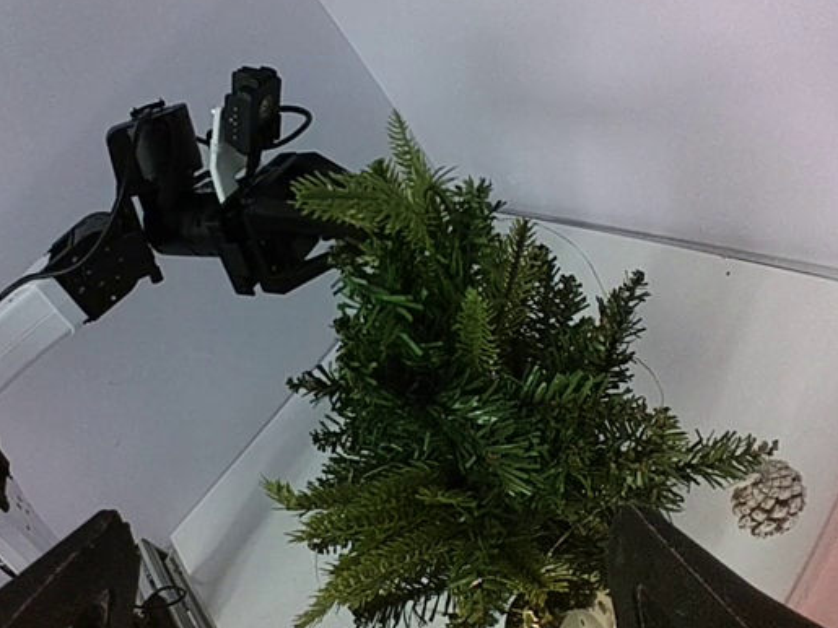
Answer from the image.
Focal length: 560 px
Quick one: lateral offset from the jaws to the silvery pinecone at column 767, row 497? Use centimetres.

Right by 20.0 cm.

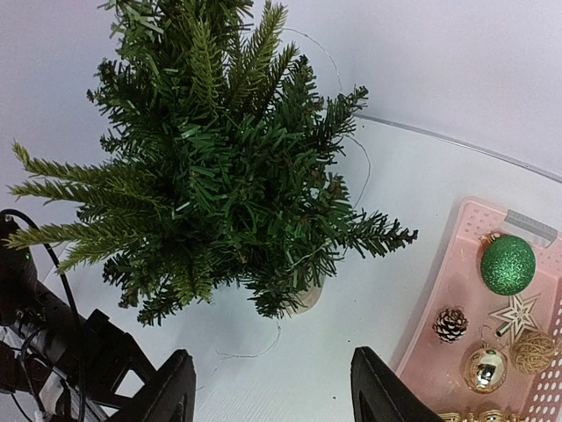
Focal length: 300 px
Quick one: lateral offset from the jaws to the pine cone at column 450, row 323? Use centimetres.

Right by 21.0 cm.

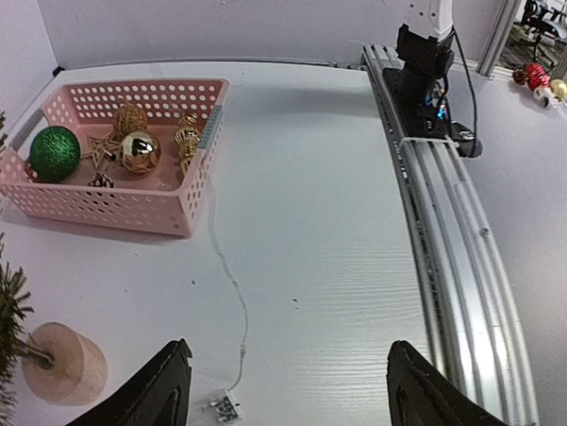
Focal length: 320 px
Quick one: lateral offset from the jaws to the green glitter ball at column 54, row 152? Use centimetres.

Left by 31.3 cm.

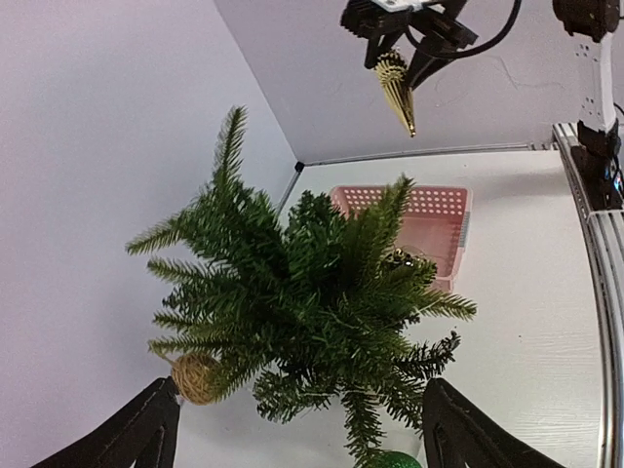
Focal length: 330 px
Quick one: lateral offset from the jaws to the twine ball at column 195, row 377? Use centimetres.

Left by 9.7 cm.

